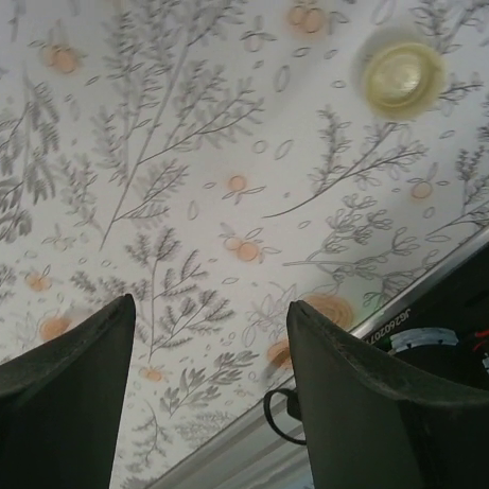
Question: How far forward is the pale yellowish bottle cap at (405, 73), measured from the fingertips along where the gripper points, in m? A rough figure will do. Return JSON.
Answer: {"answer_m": 0.09}

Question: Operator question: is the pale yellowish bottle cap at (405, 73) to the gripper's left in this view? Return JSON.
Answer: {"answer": false}

